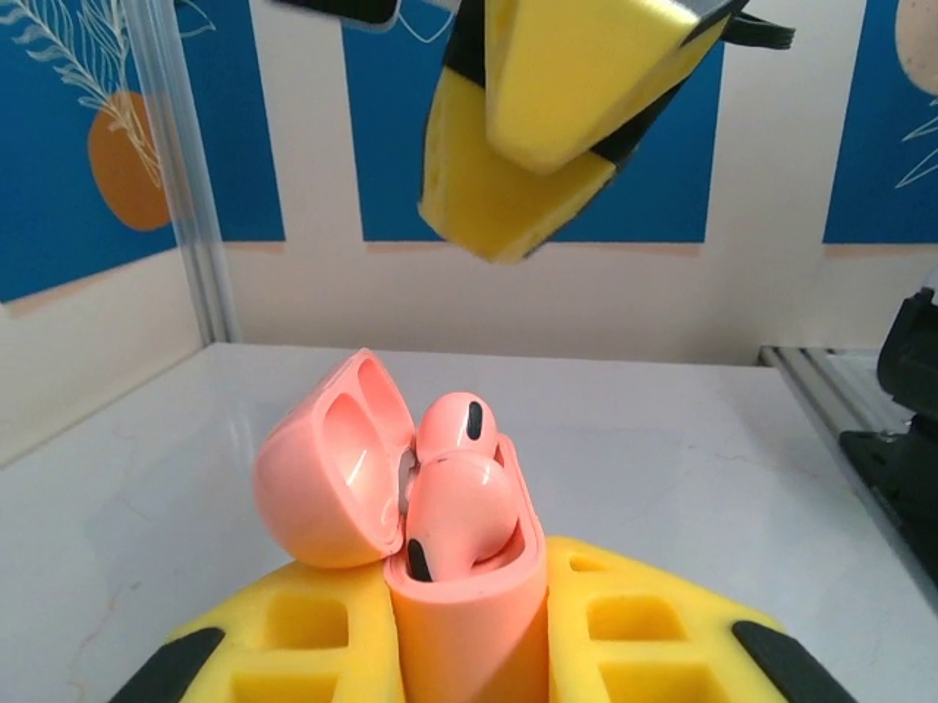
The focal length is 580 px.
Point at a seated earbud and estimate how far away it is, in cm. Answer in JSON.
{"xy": [463, 497], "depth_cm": 7.3}
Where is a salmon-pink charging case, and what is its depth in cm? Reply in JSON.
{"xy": [327, 469], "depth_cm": 6.5}
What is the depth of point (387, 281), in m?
0.760
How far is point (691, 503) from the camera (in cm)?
42.1
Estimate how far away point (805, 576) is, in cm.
35.1
